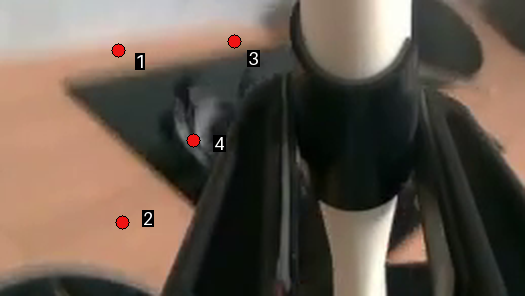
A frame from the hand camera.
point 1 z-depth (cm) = 84.1
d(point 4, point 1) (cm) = 18.9
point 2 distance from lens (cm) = 60.7
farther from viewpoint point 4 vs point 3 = point 3
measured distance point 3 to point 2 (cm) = 46.5
